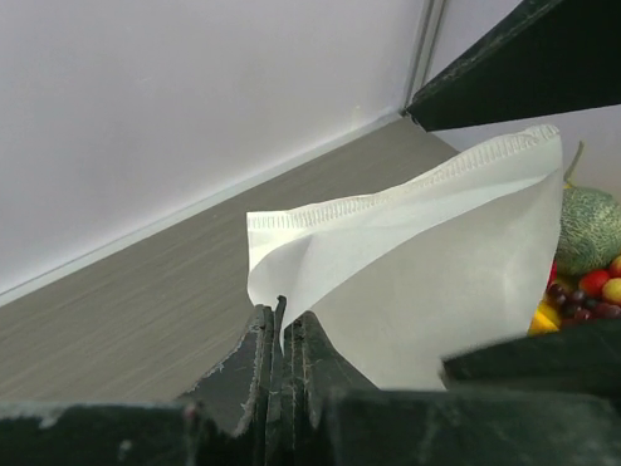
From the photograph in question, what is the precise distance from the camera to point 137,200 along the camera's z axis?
705 millimetres

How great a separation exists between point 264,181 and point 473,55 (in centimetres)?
67.5

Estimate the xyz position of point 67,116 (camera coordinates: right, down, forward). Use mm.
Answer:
(-281, -135, 567)

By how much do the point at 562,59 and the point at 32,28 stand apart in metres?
0.514

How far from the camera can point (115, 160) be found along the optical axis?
642 mm

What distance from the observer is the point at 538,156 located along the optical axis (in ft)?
0.464

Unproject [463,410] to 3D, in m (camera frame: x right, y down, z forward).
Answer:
(0.011, 0.012, 0.034)

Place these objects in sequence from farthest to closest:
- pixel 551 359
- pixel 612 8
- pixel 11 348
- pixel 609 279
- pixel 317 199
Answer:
pixel 317 199 → pixel 609 279 → pixel 11 348 → pixel 612 8 → pixel 551 359

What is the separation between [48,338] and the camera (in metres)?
0.594

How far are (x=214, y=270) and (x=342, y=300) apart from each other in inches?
21.52

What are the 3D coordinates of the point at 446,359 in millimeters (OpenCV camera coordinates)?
(34, 32, 121)

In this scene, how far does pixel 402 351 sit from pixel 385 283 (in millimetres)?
23

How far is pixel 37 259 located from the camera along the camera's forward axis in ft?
2.142

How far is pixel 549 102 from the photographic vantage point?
0.165 m

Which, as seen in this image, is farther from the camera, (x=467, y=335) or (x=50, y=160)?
(x=50, y=160)

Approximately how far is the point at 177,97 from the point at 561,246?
1.759 feet

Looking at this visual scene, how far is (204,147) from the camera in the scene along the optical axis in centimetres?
72.8

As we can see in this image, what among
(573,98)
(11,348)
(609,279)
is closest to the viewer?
(573,98)

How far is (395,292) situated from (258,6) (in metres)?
0.588

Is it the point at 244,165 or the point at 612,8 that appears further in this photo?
the point at 244,165

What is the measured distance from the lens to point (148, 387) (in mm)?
560

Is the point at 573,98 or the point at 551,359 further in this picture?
the point at 573,98

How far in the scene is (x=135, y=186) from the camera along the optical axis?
688 millimetres
